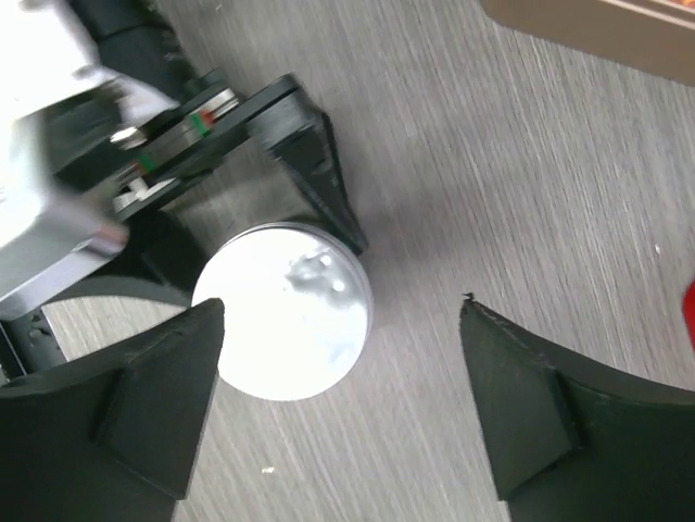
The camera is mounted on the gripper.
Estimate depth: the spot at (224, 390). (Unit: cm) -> ~27.3 centimeters
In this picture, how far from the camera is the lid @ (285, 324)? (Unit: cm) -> ~19.3 centimeters
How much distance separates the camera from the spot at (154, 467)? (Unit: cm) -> ~9.6 centimeters
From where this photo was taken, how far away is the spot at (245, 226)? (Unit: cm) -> ~25.5 centimeters
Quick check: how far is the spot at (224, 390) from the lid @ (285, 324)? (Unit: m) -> ~0.110 meters
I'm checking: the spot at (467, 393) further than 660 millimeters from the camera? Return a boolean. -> false
